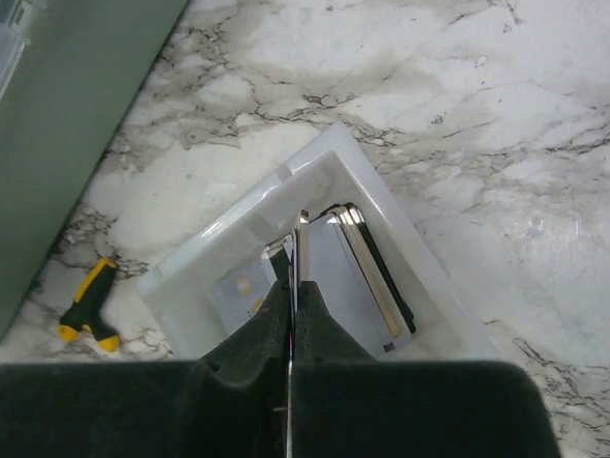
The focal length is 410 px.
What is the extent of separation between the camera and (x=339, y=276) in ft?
0.812

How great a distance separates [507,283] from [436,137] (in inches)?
3.72

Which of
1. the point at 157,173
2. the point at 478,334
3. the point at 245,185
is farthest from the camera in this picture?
the point at 157,173

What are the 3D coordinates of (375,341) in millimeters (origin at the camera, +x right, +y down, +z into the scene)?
(42, 67, 240)

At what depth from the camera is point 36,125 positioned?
10.16 inches

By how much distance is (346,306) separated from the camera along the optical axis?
0.246m

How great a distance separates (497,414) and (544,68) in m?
0.247

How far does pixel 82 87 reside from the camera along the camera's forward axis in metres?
0.271

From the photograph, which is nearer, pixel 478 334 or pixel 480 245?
pixel 478 334

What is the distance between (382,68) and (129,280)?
0.806 ft

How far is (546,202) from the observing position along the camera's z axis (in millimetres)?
220

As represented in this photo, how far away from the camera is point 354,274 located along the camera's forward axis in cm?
24.5

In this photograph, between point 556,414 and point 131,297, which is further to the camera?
point 131,297

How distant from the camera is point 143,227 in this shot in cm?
32.1

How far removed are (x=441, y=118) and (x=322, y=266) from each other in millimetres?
114

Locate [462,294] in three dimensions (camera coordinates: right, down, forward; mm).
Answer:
(92, 39, 235)

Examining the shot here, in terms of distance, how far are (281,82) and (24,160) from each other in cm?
17.5

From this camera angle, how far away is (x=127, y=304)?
0.326m

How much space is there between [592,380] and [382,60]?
0.219 meters

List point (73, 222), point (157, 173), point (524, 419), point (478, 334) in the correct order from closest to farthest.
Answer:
point (524, 419) → point (478, 334) → point (157, 173) → point (73, 222)

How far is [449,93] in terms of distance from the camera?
23.9 centimetres

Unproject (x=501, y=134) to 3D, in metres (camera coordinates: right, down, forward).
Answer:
(0.112, -0.054, 0.228)

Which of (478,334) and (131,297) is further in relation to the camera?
(131,297)
